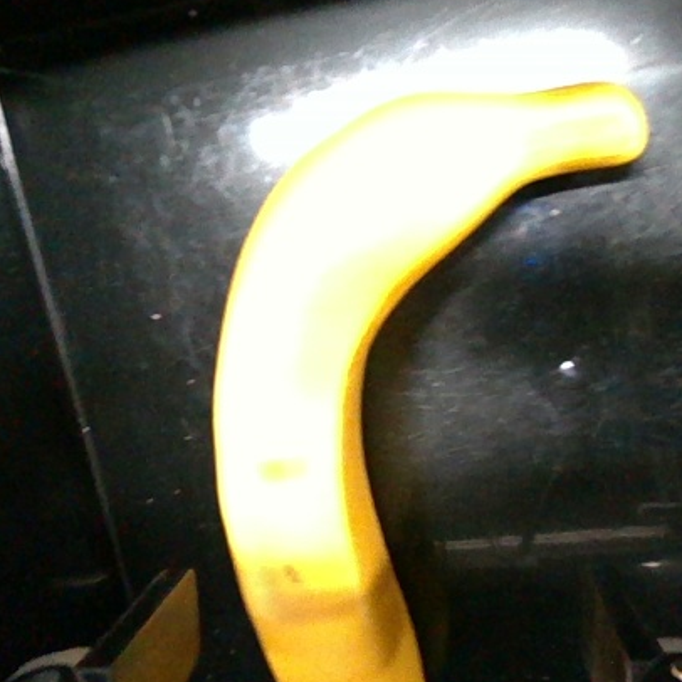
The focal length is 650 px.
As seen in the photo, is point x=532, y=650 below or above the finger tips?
below
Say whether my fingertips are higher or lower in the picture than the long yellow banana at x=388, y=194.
lower
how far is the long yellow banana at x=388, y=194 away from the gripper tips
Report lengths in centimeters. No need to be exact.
10 centimeters
